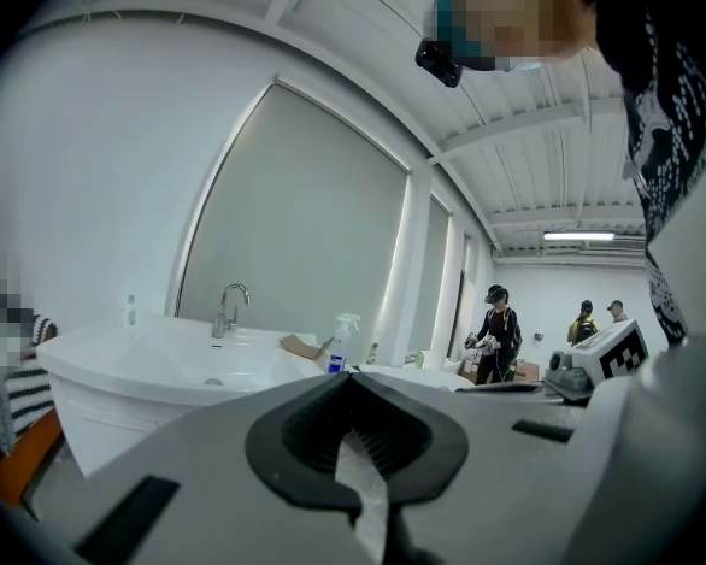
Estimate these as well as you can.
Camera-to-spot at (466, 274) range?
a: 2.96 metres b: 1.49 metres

a

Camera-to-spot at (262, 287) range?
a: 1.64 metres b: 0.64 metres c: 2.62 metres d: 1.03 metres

d

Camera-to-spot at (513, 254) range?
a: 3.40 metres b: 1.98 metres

a

